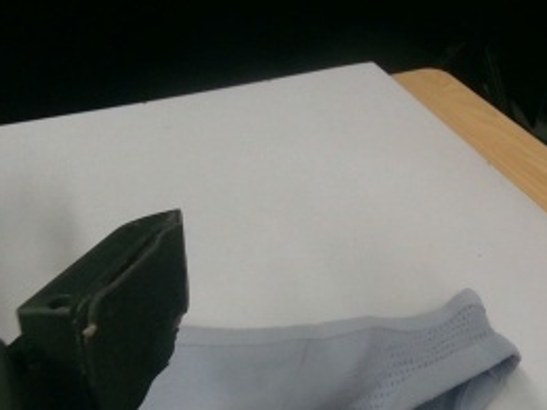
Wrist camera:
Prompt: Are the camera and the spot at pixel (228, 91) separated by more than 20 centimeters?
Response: Yes.

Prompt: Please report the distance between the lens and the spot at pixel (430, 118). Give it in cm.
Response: 42.8 centimeters.

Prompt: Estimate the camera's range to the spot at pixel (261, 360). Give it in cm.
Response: 20.7 centimeters.

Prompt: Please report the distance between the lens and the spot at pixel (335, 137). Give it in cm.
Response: 40.6 centimeters.

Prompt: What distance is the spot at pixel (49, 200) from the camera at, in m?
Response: 0.351 meters.

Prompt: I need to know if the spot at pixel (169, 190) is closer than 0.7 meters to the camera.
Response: Yes.

